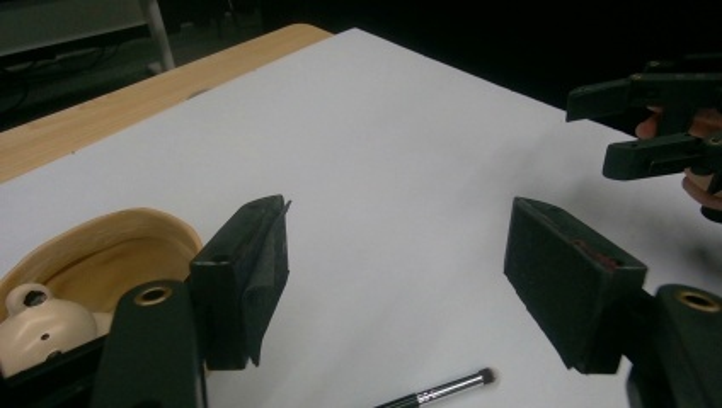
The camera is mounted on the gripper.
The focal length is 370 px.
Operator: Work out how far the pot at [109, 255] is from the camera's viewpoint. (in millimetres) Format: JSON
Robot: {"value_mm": 180}
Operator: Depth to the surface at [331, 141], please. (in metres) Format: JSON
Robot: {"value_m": 0.350}
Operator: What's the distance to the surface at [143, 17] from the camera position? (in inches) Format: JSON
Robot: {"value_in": 56.8}
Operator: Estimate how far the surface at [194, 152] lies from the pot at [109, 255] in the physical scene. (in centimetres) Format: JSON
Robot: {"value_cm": 15.7}
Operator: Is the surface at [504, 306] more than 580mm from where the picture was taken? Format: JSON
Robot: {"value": false}
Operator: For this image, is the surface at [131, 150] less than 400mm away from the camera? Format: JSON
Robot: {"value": true}
